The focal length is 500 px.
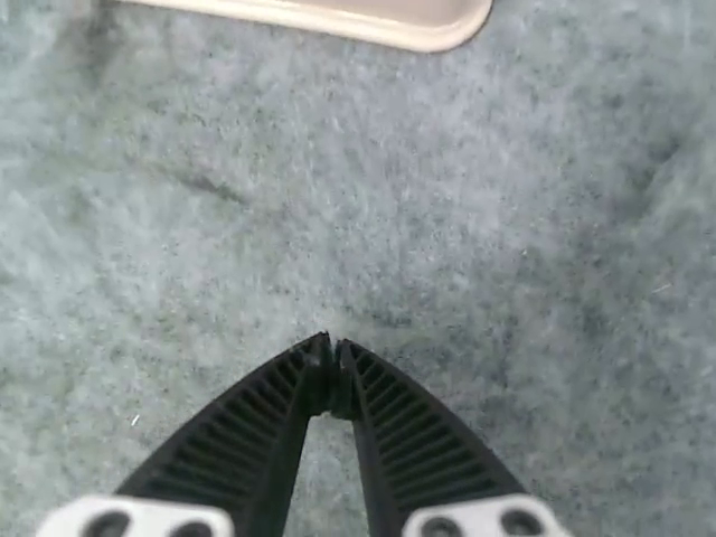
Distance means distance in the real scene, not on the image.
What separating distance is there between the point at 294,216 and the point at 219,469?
0.236 ft

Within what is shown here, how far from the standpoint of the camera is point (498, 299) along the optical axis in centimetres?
13.6

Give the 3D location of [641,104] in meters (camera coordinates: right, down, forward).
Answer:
(0.077, -0.046, 0.143)

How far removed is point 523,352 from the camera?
0.134 meters

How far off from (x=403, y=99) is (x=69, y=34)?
10.0cm

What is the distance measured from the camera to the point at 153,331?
0.448 ft

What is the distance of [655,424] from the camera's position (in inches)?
5.19

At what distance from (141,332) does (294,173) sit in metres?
0.060

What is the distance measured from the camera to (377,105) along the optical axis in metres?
0.144

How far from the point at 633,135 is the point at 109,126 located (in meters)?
0.148

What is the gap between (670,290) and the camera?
0.445 feet

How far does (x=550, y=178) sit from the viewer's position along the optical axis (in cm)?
14.1

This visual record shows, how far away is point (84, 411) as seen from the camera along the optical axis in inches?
5.30

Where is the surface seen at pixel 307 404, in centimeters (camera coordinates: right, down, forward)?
(-1.4, 3.0, 11.1)

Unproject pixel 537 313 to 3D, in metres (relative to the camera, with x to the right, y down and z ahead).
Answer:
(0.045, 0.012, 0.135)

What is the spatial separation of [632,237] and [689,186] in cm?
2.2

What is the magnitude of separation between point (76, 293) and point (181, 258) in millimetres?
30

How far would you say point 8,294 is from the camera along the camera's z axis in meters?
0.138
